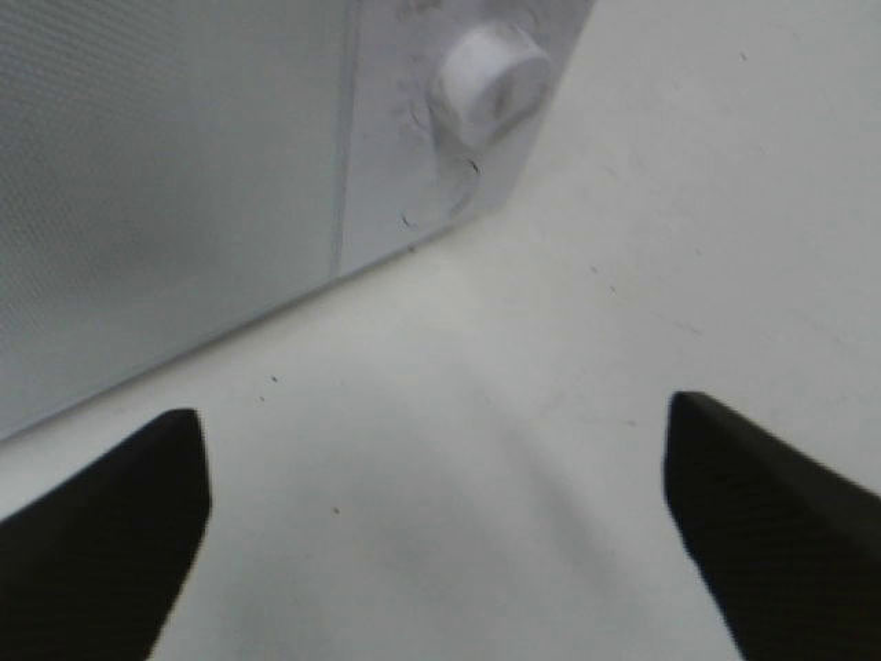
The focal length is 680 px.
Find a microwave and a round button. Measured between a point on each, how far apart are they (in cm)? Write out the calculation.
Microwave: pixel (212, 159), depth ≈ 18.6 cm
Round button: pixel (490, 81), depth ≈ 21.1 cm
Offset in the image plane ≈ 8.3 cm
Depth offset = 21.1 - 18.6 = 2.5 cm
Distance = √(offset in the image plane² + depth offset²) = √(8.3² + 2.5²) = 8.7 cm
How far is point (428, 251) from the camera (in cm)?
31.6
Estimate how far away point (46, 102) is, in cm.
14.5
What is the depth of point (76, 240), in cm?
17.8
